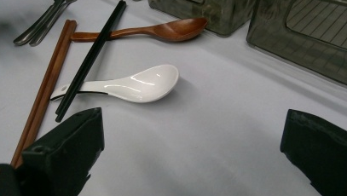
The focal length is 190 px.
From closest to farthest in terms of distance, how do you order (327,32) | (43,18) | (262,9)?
(327,32) < (262,9) < (43,18)

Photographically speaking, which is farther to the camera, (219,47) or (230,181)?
(219,47)

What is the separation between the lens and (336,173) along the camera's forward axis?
0.205 feet

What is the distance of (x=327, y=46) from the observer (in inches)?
6.07

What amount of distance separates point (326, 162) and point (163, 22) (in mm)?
240

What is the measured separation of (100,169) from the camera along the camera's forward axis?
0.445ft

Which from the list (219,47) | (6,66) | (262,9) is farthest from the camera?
(6,66)

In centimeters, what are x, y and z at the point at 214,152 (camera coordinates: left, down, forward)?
(-2.9, 4.0, 13.3)

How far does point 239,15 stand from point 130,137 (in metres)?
0.18

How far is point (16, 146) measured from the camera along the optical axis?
15.7cm

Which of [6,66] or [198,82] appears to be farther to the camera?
[6,66]

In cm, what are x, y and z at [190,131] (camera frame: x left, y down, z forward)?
(-1.3, 2.7, 14.6)

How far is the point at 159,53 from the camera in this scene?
215 mm

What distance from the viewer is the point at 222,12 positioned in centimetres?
20.3

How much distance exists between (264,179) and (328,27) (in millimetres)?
130

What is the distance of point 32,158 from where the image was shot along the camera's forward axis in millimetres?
52

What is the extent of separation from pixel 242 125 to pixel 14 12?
434mm

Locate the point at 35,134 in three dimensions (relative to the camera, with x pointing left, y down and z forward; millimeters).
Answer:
(121, 32, 160)

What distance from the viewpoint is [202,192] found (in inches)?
4.65

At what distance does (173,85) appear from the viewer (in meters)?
0.15

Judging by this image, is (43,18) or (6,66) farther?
(43,18)

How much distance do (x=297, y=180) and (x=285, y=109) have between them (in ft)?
0.19

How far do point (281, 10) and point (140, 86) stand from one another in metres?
0.14
